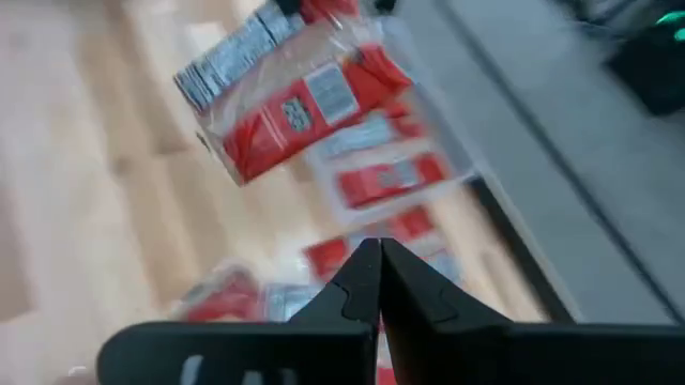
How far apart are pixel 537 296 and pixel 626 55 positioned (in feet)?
8.42

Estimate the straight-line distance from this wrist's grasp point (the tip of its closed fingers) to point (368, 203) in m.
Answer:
0.32

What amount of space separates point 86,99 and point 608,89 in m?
2.81

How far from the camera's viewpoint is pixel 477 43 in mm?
2152

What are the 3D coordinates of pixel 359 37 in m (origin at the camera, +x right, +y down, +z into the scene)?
(0.011, -0.114, 0.252)

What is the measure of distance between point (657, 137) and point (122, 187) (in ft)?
9.38

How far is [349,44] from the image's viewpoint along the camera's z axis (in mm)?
251

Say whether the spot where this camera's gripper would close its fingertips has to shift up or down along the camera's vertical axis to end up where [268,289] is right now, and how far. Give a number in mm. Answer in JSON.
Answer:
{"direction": "down", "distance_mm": 81}

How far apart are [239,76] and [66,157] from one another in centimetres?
23.6

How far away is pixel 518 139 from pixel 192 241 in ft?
6.42

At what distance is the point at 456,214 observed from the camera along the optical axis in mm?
469

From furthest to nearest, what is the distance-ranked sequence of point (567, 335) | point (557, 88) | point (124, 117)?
point (557, 88) → point (124, 117) → point (567, 335)

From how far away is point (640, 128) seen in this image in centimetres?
215.0

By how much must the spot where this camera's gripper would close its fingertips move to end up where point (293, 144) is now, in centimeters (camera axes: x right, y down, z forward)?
(-5.0, -5.7, 16.2)

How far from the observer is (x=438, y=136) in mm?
474

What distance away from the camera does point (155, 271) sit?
0.34 m

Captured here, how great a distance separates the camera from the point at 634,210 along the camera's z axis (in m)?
1.84

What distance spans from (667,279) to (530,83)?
125.3 centimetres

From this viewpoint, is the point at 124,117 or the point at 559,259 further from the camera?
the point at 559,259

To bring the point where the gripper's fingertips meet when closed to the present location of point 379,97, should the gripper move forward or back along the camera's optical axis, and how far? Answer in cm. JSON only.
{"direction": "forward", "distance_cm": 14.7}

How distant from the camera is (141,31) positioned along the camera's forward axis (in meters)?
0.46

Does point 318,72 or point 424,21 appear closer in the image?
point 318,72

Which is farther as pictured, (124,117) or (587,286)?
(587,286)

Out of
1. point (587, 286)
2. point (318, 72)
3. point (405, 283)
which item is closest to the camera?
point (405, 283)

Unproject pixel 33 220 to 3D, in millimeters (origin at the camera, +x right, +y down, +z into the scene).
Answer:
(-298, 26, 329)

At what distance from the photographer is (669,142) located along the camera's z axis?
2155 mm

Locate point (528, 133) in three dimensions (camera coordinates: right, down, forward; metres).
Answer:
(1.049, -0.346, 1.966)
